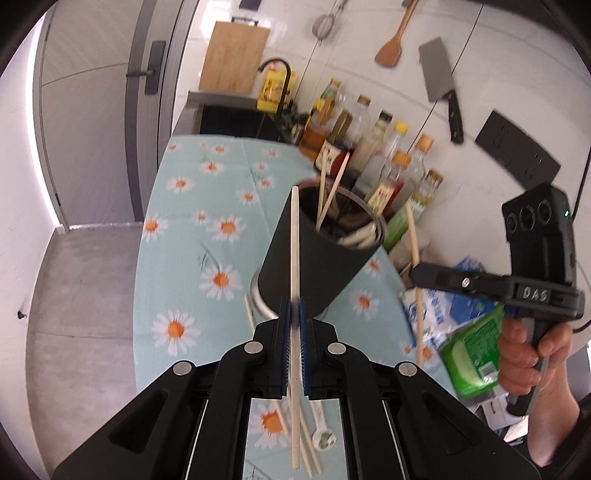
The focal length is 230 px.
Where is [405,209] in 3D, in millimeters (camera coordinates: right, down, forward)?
(222, -76, 425)

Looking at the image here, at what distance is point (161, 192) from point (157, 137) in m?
0.842

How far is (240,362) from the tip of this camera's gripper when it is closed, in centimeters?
6.3

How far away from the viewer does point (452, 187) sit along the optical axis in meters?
0.372

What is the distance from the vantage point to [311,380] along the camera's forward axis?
67mm

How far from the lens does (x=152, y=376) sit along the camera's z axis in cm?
18.8

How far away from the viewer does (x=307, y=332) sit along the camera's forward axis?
0.292 feet

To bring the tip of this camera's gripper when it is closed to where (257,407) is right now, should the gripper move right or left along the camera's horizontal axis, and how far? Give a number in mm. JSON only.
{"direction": "left", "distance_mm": 44}

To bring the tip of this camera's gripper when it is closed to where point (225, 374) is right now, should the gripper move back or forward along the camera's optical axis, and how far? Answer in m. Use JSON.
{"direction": "back", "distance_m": 0.067}

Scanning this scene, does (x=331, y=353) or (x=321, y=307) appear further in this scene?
(x=321, y=307)

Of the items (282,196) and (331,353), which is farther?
(282,196)

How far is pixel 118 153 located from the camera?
87.6 centimetres

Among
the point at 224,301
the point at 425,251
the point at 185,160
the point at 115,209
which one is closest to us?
the point at 224,301

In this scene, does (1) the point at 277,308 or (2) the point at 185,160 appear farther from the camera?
(2) the point at 185,160

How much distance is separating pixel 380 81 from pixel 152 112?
101.0cm

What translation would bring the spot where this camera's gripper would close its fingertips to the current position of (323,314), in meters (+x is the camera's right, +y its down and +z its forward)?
(0.038, 0.062, 0.189)

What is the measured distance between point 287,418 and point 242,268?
0.713ft

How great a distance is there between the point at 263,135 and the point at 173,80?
54.0 centimetres

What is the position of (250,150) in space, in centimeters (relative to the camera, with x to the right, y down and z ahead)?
(-13.3, -27.5, 59.9)

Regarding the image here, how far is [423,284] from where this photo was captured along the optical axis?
0.140 m

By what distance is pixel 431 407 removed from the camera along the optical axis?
49mm

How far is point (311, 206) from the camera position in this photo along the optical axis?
25.6cm

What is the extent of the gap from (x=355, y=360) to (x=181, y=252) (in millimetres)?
311

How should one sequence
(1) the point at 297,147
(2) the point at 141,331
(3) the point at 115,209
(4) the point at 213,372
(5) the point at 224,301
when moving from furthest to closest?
(3) the point at 115,209
(1) the point at 297,147
(5) the point at 224,301
(2) the point at 141,331
(4) the point at 213,372

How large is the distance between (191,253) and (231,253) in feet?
0.206

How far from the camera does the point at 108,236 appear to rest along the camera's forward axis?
114.9 centimetres

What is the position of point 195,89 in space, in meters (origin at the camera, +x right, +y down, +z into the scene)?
(-0.472, -0.733, 0.801)
